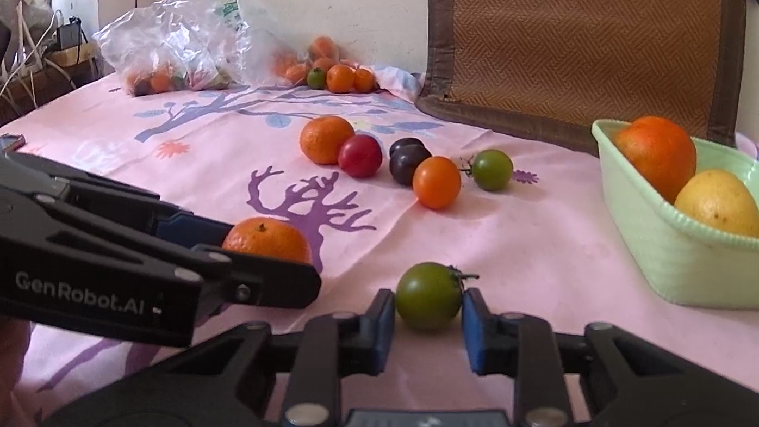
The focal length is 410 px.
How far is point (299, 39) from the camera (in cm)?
57.8
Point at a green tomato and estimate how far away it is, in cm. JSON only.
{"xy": [429, 296], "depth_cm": 14.1}
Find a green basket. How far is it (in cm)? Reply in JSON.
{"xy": [707, 266], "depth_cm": 15.7}
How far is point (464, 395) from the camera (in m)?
0.137
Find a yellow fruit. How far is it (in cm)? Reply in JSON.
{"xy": [717, 204], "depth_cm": 17.0}
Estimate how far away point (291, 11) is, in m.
0.567
